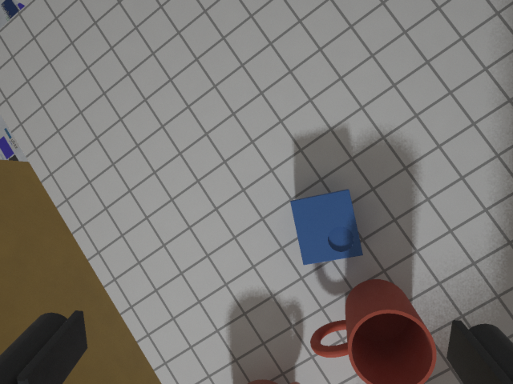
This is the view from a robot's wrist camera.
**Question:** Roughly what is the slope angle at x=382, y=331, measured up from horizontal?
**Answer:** 0°.

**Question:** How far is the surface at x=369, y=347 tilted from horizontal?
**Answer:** 90°.

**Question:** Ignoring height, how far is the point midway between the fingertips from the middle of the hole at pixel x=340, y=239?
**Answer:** 3 cm.

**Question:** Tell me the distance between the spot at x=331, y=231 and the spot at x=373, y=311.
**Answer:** 9 cm.

